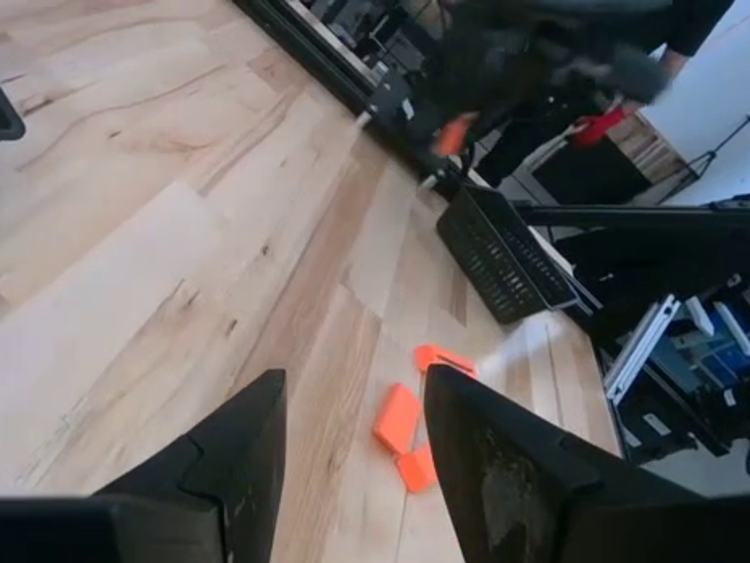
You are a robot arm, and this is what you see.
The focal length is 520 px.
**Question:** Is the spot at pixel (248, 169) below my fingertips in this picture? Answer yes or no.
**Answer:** no

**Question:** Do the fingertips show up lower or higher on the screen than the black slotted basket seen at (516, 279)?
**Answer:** lower

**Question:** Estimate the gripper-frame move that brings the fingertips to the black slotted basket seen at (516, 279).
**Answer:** right: 7.2 inches / down: 4.0 inches / forward: 15.1 inches

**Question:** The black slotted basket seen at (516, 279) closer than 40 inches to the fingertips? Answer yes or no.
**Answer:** yes

